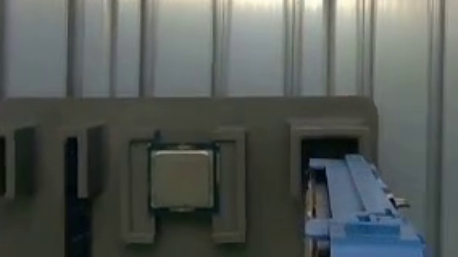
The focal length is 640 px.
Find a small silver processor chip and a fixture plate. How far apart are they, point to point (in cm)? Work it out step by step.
Small silver processor chip: at (181, 178), depth ≈ 33.2 cm
Fixture plate: at (50, 241), depth ≈ 34.0 cm
Gap in the image plane ≈ 8.0 cm
Depth gap = 34.0 − 33.2 = 0.8 cm
Total distance = √(gap in the image plane² + depth gap²) = √(8.0² + 0.8²) = 8.0 cm
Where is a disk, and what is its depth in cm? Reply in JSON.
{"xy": [363, 241], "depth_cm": 13.2}
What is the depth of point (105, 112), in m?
0.342
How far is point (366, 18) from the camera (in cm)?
36.0
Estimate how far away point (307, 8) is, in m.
0.357
